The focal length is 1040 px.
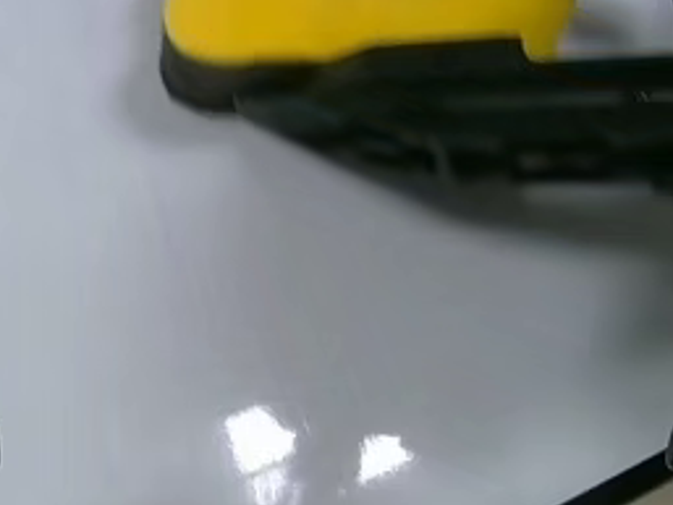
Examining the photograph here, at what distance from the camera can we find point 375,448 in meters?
0.163

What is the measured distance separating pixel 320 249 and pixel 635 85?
5.5cm

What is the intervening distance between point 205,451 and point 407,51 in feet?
0.234

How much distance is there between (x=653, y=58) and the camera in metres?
0.162

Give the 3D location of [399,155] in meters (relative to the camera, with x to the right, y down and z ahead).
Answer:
(0.010, -0.016, 0.181)

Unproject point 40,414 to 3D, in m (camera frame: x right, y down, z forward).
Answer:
(-0.045, 0.025, 0.152)

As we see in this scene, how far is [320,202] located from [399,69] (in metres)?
0.026

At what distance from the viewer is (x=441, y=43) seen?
170 mm

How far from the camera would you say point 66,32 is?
0.181 metres

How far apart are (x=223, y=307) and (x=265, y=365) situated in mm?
12

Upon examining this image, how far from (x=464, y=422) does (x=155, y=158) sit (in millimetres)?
68

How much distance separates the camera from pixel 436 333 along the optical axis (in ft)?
0.570

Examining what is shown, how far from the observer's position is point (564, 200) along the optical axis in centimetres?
19.1

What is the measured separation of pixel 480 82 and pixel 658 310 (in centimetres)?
5.4

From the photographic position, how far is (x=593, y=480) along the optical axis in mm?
169

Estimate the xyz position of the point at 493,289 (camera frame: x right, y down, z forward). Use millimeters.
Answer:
(27, 7, 180)

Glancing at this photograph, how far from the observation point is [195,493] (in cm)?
15.3

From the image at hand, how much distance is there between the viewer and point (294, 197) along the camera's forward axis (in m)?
0.179
